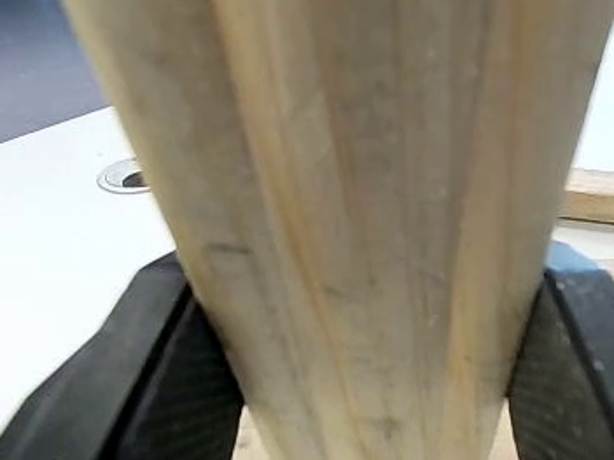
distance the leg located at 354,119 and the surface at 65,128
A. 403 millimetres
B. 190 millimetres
A.
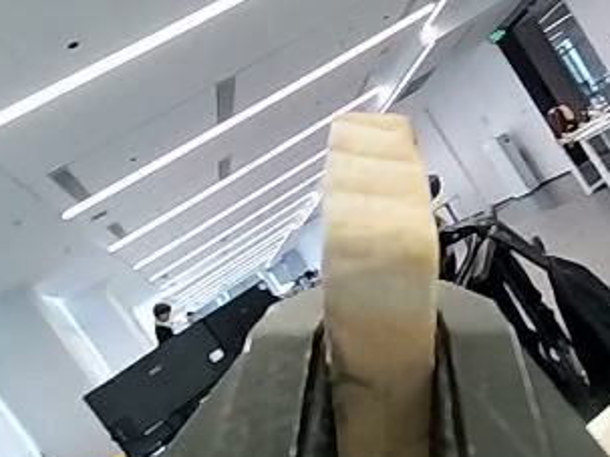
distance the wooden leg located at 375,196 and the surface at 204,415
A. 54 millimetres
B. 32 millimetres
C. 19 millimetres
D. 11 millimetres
B.
